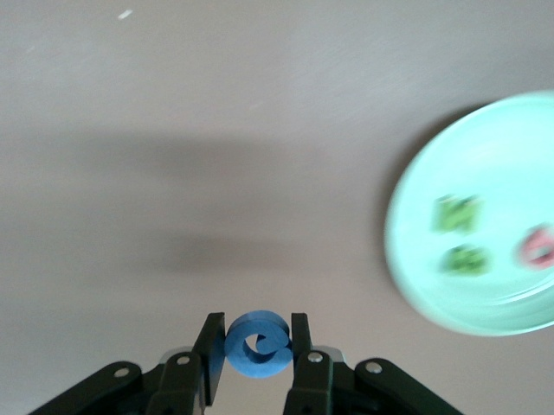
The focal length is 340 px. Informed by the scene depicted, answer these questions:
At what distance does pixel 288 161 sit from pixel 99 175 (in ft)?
0.534

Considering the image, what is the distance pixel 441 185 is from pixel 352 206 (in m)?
0.075

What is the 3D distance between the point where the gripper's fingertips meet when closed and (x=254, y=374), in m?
0.020

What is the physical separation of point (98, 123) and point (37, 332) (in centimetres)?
22.1

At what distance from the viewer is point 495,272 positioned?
0.964 feet

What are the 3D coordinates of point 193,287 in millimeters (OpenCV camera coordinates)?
(-80, 73, 312)

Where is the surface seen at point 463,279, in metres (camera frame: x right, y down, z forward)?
(0.164, 0.063, 0.295)

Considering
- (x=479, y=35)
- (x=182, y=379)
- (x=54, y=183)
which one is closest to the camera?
(x=182, y=379)

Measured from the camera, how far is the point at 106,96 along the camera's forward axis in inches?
10.60

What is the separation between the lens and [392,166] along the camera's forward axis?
10.95 inches

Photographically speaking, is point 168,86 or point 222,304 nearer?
point 168,86

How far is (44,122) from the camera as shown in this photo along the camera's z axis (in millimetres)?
276

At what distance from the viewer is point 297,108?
26.8 cm

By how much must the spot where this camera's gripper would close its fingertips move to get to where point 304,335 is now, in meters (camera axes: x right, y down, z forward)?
(0.021, -0.009, -0.029)

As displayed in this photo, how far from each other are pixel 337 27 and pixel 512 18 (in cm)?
12.9

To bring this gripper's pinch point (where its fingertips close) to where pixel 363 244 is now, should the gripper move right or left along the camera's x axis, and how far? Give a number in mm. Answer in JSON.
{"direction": "right", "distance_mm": 85}

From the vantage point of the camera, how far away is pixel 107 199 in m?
0.292

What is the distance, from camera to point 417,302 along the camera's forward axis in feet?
0.951

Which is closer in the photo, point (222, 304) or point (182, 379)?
point (182, 379)

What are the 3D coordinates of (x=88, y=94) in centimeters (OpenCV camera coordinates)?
(-15.4, -9.3, 26.9)

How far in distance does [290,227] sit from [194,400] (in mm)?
210

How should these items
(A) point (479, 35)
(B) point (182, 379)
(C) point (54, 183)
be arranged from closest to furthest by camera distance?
1. (B) point (182, 379)
2. (A) point (479, 35)
3. (C) point (54, 183)

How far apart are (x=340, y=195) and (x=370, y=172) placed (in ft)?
0.104

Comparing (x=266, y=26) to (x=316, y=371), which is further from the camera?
(x=266, y=26)

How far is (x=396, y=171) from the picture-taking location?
10.99 inches

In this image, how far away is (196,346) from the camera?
5.02 inches

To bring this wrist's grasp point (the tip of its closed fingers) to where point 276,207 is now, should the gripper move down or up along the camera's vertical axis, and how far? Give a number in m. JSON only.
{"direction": "up", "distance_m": 0.061}
